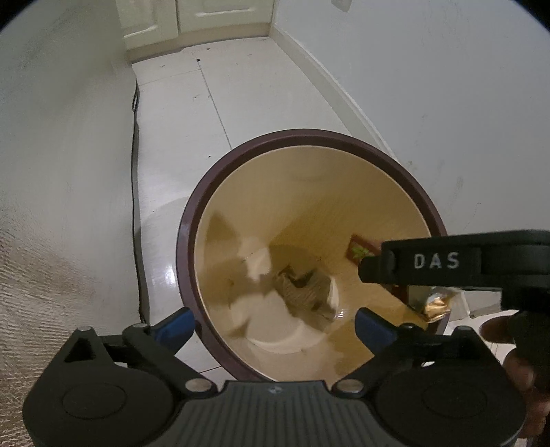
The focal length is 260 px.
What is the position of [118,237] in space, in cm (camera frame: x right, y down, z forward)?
(-22.9, -2.0, 32.9)

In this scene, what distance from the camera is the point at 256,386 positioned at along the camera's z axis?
60mm

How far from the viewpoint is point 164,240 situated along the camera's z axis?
1.423 feet

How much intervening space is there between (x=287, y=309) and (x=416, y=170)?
0.366 metres

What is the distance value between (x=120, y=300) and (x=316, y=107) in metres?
0.624

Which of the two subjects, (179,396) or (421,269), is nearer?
(179,396)

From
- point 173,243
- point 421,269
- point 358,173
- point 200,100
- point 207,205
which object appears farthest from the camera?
point 200,100

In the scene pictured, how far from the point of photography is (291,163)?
0.251 m

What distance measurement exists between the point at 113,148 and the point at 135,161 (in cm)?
12.5

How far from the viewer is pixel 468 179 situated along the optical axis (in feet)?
1.077

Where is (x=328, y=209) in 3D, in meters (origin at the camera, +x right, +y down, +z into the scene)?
(0.069, -0.053, 0.325)

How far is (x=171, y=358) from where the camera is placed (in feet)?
0.237

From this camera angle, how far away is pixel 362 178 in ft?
0.848

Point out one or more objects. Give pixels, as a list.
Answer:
- black cable (134, 206)

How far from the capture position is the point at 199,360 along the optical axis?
0.377 m

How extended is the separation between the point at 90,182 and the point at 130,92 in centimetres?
38.9

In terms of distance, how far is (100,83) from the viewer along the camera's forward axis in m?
0.292

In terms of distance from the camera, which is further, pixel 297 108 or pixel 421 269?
pixel 297 108
